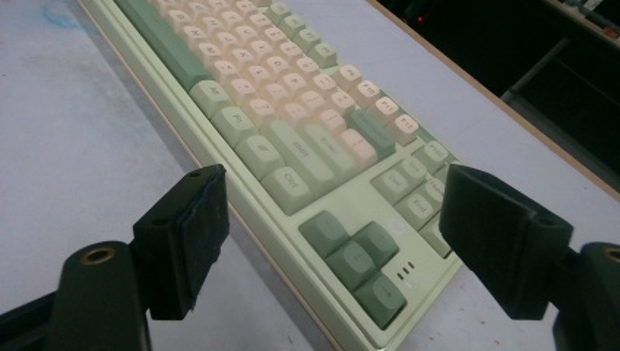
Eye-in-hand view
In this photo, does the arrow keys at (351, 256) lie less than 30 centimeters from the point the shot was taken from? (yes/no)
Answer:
Yes.
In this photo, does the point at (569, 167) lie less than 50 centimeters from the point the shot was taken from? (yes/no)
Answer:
Yes.
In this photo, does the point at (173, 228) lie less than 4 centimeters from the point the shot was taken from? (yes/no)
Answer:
No.
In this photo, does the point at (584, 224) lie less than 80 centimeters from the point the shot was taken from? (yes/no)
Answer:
Yes.
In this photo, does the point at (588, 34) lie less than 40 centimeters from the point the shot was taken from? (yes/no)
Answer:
No.
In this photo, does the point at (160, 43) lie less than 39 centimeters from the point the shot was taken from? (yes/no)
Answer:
Yes.
